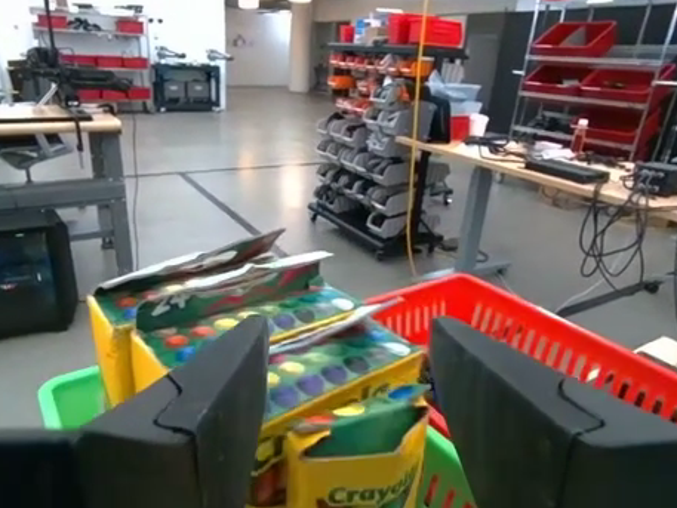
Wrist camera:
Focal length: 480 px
Question: Find out if the spot at pixel (348, 131) is farther than 2 meters from the camera
Write 1 for yes and 0 for no.
Answer: 1

Question: how far is it the spot at pixel (645, 403) to the spot at pixel (449, 258)
(in meters) Use a full sentence.
Answer: Between the spot at pixel (645, 403) and the spot at pixel (449, 258), the distance is 2.90 meters.

Question: closest to cam between the spot at pixel (645, 403) and the spot at pixel (449, 258)? Use a full sentence.
Answer: Of the spot at pixel (645, 403) and the spot at pixel (449, 258), the one in front from the camera's view is the spot at pixel (645, 403).

Question: Depth to the spot at pixel (113, 123), please. (in meters) Use a full sentence.
Answer: The z-distance from the camera to the spot at pixel (113, 123) is 2.09 meters.

Question: Let me know the depth of the spot at pixel (356, 231). (in meters) Use a full sentence.
Answer: The spot at pixel (356, 231) appears at a camera distance of 3.09 meters.

Question: Identify the one closer to the camera: the spot at pixel (242, 31) or the spot at pixel (542, 388). Use a full sentence.
Answer: Looking at the spot at pixel (242, 31) and the spot at pixel (542, 388), what sits nearer the lens is the spot at pixel (542, 388).

Question: I'm wondering how far the spot at pixel (356, 231) is from the spot at pixel (348, 131). (in meters) Use a full sentence.
Answer: As the crow flies, the spot at pixel (348, 131) to the spot at pixel (356, 231) is 0.65 meters.

